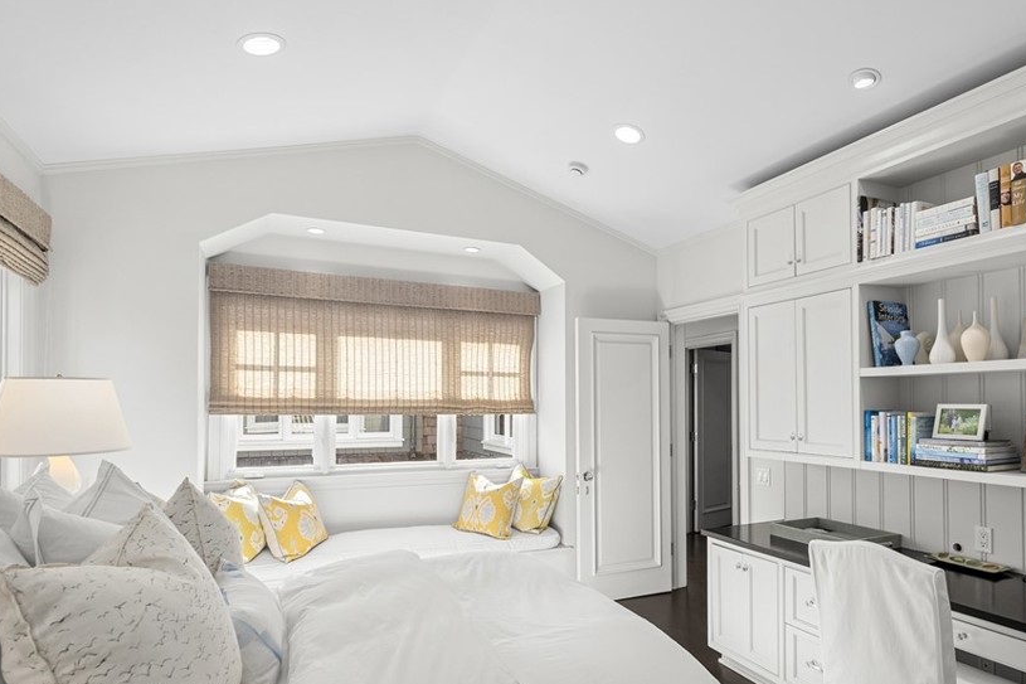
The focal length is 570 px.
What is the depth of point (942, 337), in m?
2.49
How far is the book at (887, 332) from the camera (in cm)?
276.0
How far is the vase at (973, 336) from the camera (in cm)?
236.8
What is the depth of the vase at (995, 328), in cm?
246.2
